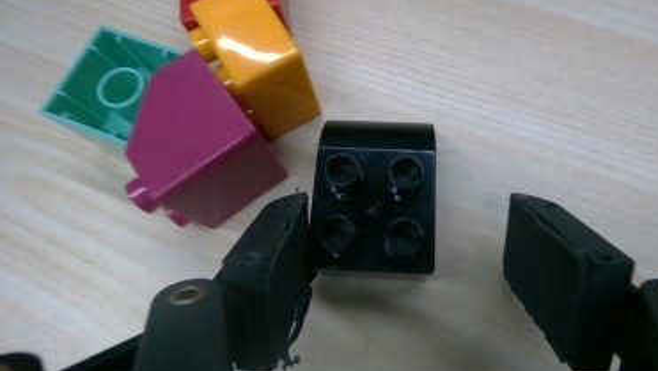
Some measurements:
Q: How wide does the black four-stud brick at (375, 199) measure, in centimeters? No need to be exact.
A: 3 centimeters, roughly.
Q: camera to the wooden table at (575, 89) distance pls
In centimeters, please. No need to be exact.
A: I'd estimate 13 centimeters.
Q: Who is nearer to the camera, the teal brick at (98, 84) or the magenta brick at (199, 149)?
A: That's the magenta brick.
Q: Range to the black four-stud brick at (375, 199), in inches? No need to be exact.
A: About 4 inches from the camera.
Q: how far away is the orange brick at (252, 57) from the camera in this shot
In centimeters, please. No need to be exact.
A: The camera is 10 centimeters from the orange brick at (252, 57).
